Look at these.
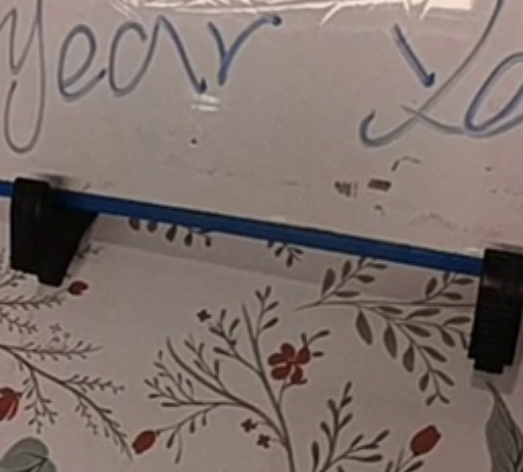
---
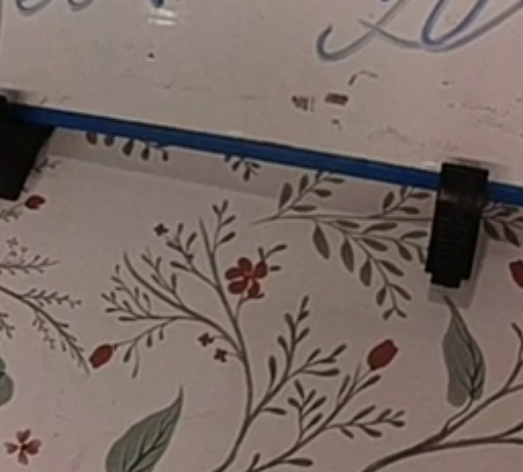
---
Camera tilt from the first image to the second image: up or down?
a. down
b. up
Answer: a
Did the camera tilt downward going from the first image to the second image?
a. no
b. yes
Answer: b
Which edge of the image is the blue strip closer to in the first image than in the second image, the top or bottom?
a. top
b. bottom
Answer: b
